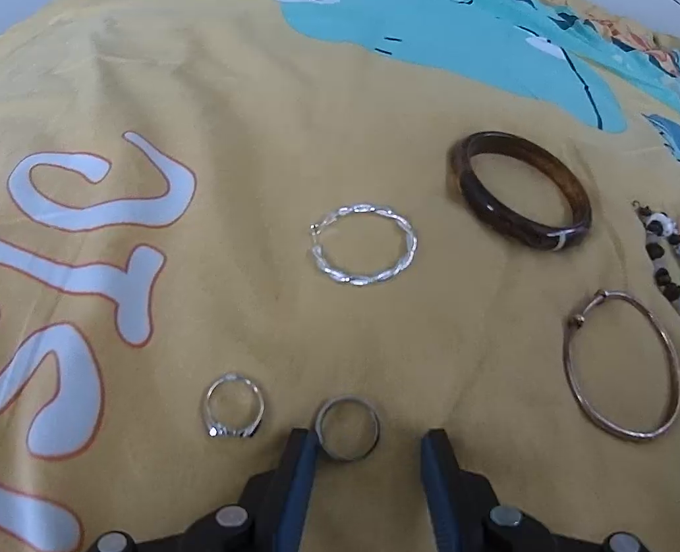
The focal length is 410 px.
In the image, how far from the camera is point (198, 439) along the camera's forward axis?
0.334 feet

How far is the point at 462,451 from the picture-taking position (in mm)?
109

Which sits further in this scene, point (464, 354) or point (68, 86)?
point (68, 86)

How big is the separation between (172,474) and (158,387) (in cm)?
2.6

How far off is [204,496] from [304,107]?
18.2cm

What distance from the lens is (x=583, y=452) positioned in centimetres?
11.0

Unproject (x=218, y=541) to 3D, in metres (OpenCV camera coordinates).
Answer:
(-0.025, 0.050, 0.063)

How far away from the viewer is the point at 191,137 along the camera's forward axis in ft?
0.57

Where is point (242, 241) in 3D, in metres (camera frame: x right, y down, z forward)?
(-0.036, -0.013, 0.145)

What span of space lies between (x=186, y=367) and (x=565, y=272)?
152mm

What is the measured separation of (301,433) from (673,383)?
6.32 inches

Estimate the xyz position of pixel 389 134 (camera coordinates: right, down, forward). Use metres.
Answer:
(0.023, -0.071, 0.192)

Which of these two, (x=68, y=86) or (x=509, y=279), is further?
(x=68, y=86)

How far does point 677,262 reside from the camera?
175 mm

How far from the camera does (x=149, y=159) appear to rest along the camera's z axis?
163 millimetres

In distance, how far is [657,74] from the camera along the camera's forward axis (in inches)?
17.39

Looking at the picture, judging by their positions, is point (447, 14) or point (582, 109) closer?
point (582, 109)

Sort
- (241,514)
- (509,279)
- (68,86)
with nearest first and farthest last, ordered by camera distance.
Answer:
(241,514)
(509,279)
(68,86)

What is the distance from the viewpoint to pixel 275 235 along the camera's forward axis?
15.0 centimetres

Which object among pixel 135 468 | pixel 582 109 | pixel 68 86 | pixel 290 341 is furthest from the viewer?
pixel 582 109

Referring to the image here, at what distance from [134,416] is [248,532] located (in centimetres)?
5.4

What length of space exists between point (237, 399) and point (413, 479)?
5.6 cm

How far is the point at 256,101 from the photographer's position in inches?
7.85
